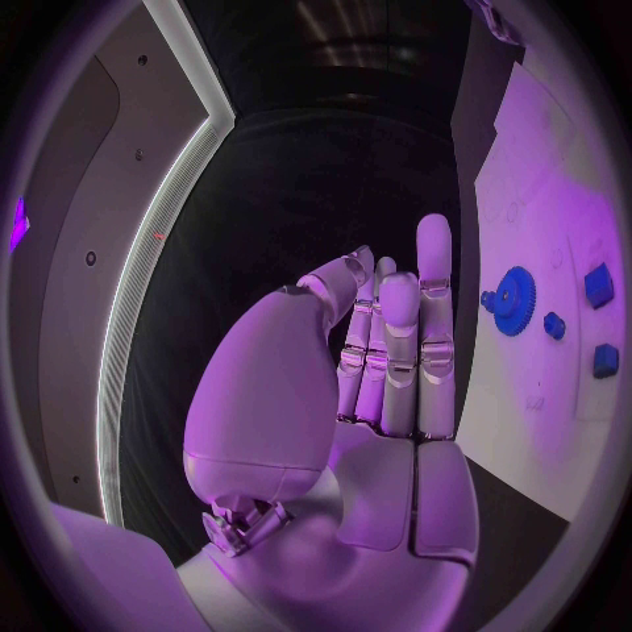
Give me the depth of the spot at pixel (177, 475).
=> 625 millimetres
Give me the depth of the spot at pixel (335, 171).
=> 783 millimetres
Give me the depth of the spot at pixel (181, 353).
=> 774 millimetres
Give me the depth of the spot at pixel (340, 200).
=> 735 millimetres
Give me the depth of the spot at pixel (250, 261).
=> 782 millimetres
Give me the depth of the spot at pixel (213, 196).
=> 1021 millimetres
